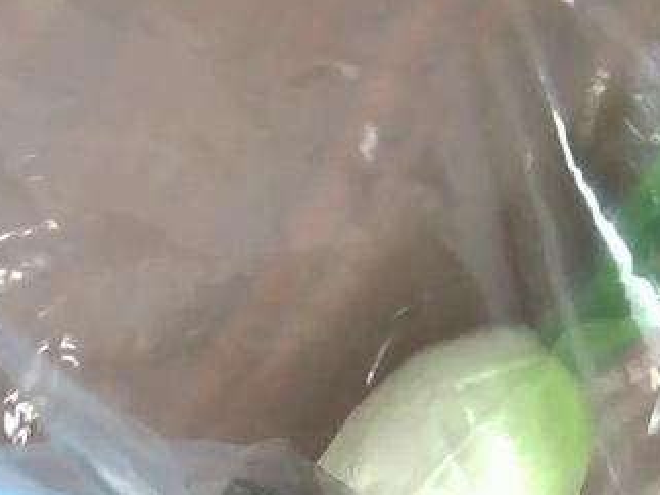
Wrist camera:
What's the depth to the surface at 123,481?
a) 540 mm
b) 246 mm
c) 801 mm
d) 364 mm

b

Of the surface at 515,178 and the surface at 137,426, which sits deeper in the scene?
a) the surface at 137,426
b) the surface at 515,178

a

How far does the surface at 340,1 lie from the point of view of this shot?
a) 298 mm
b) 182 mm
c) 488 mm

b

